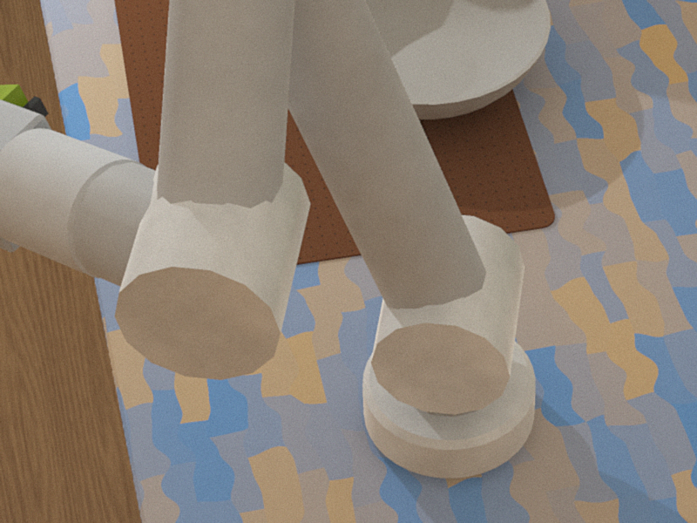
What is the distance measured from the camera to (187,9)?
102.6cm

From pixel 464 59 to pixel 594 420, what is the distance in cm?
33.2

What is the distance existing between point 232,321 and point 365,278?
40.1 cm

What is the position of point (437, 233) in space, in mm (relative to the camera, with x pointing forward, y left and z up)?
(1185, -49, 15)

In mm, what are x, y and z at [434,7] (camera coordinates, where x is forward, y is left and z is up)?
(1567, -62, 183)

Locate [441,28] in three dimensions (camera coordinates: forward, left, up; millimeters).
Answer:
(1563, -67, 167)

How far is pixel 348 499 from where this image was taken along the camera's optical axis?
1285 millimetres

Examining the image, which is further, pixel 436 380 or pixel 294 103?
pixel 436 380

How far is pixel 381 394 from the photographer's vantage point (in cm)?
129.4

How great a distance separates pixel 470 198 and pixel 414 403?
23.5 centimetres

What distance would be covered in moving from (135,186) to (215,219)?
65mm

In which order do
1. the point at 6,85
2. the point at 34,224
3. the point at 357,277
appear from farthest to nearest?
the point at 357,277, the point at 6,85, the point at 34,224

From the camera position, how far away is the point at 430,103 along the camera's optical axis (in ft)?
4.738

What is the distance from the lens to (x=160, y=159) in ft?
3.399

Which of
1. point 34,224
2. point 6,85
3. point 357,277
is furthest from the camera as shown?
point 357,277

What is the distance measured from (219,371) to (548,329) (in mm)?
381

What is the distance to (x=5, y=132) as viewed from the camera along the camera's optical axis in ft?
3.706

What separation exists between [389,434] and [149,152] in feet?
1.045

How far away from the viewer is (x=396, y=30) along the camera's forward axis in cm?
156.2

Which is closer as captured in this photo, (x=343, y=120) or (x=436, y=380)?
(x=343, y=120)

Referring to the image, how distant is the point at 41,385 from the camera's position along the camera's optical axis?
247.6cm

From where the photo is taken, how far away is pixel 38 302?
2.564m
